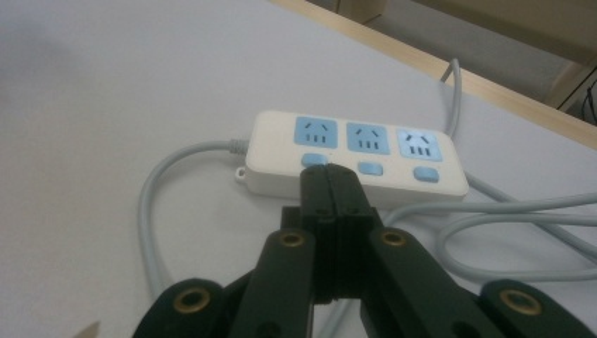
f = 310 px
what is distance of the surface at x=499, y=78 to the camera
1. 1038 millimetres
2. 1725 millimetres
2.
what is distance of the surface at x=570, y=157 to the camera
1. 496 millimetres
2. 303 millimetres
2.
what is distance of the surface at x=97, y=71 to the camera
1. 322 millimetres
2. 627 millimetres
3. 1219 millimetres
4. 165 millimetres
1.
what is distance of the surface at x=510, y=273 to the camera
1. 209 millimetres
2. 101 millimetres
1.
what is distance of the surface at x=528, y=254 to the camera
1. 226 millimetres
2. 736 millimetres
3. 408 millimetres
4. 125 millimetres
1.
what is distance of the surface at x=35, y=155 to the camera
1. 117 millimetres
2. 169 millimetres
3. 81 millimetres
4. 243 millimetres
4.
